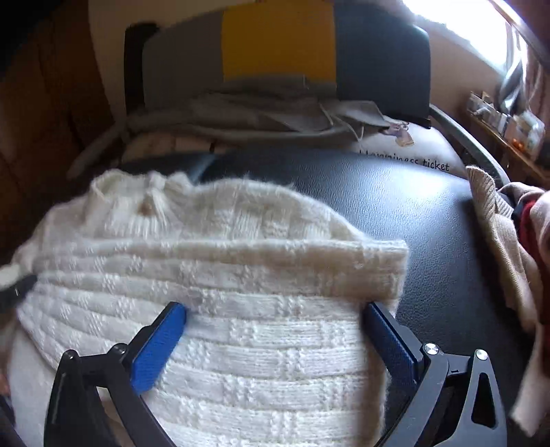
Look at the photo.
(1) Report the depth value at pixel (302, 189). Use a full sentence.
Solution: From where the picture was taken, pixel (302, 189) is about 186 mm away.
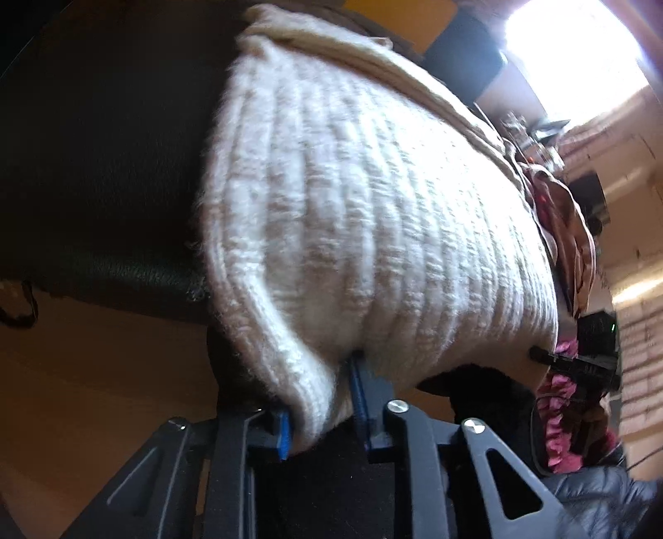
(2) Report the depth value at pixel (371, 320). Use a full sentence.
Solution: From where the picture was taken, pixel (371, 320) is about 113 mm away.
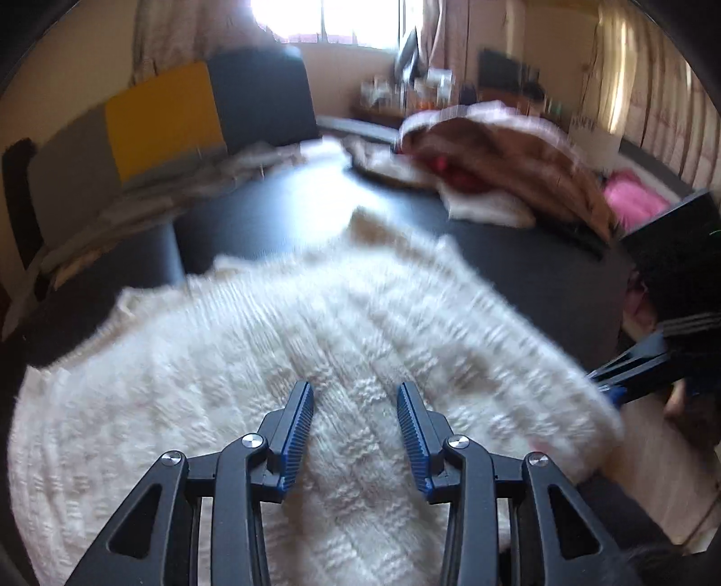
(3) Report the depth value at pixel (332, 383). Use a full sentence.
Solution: From where the picture was taken, pixel (332, 383) is about 139 mm away.
